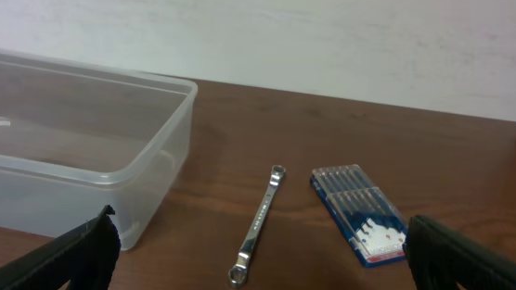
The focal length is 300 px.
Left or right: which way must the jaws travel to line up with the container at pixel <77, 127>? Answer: From what I can see, left.
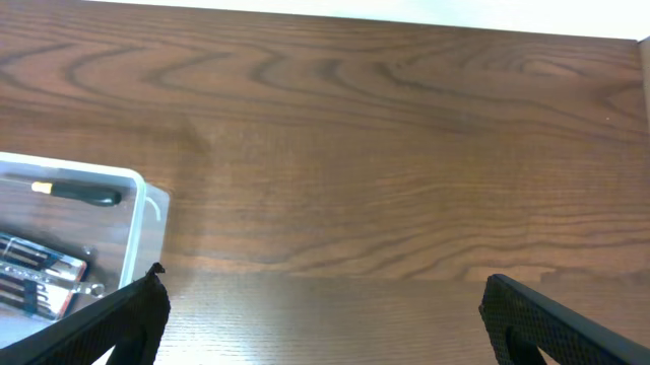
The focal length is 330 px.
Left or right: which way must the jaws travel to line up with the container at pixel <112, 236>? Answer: From what I can see, left.
